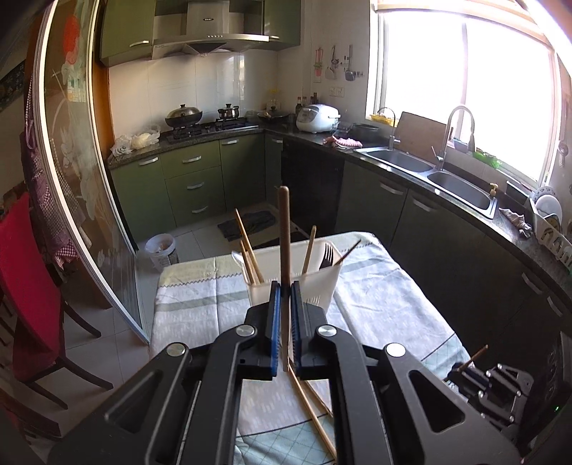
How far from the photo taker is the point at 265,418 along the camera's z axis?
25.0 centimetres

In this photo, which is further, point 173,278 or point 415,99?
point 415,99

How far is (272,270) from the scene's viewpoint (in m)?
0.342

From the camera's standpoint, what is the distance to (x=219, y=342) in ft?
0.231

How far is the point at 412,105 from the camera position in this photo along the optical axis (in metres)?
1.192

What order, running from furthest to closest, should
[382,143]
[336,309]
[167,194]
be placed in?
[167,194], [382,143], [336,309]

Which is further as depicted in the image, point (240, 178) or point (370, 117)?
point (240, 178)

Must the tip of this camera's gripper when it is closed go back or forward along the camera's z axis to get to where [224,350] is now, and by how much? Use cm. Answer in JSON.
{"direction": "back", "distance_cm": 6.4}

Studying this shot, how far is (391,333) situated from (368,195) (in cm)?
82.8

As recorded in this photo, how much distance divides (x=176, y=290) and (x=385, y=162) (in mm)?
1044

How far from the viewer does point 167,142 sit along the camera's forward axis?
1.403 metres

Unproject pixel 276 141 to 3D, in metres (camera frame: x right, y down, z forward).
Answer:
(-0.062, -0.723, 1.608)

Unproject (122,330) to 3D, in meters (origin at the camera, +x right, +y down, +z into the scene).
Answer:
(-1.005, 0.598, 0.996)

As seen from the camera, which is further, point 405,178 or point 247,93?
point 247,93

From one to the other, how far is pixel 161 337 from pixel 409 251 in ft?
3.414

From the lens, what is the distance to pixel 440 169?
3.278 ft

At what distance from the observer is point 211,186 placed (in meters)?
1.715

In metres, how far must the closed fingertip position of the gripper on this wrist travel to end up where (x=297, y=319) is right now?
0.040

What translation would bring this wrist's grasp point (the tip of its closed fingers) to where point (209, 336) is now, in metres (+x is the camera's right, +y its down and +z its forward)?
(-0.140, 0.158, 0.237)

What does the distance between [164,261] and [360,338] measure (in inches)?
55.32

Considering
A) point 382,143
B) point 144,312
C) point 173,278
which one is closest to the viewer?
point 173,278

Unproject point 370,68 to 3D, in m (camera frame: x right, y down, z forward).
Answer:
(0.655, -1.260, 1.219)

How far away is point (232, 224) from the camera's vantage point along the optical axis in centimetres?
191.6

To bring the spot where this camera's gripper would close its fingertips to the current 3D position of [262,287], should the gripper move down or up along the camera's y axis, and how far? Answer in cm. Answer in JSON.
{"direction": "down", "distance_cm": 3.2}

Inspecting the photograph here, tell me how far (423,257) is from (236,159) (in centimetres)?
151.6

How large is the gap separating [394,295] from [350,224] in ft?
2.748

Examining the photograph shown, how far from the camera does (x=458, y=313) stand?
74.6 cm
